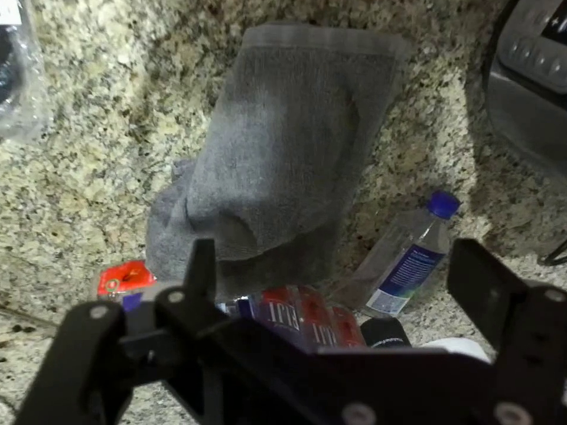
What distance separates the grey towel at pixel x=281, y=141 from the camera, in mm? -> approx. 397mm
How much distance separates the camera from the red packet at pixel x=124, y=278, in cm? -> approx. 49.3cm
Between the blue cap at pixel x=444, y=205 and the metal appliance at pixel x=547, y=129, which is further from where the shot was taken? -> the blue cap
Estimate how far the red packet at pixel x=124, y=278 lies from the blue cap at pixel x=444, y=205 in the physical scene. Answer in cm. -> approx. 36.8cm
